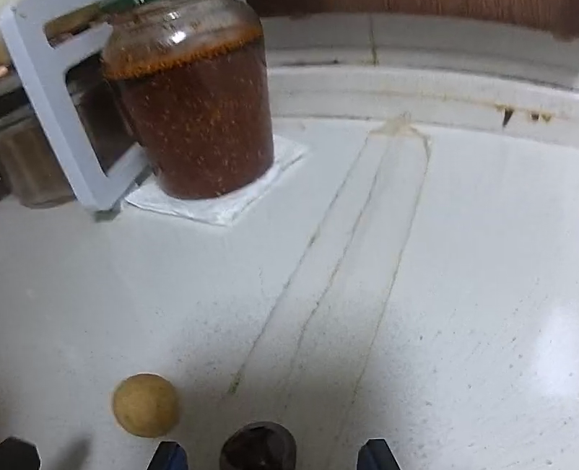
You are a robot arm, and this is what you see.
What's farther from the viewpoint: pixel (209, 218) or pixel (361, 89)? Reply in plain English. Between pixel (209, 218) and pixel (361, 89), the more distant from the lens is pixel (361, 89).
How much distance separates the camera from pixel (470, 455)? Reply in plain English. Looking through the camera, pixel (470, 455) is about 134 mm away.
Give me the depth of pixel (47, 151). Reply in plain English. From where the picture was taken, pixel (47, 151) is about 312 mm away.
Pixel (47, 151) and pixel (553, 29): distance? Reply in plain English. Measured in 3D, the distance from pixel (47, 151) to pixel (553, 29) is 377 mm.
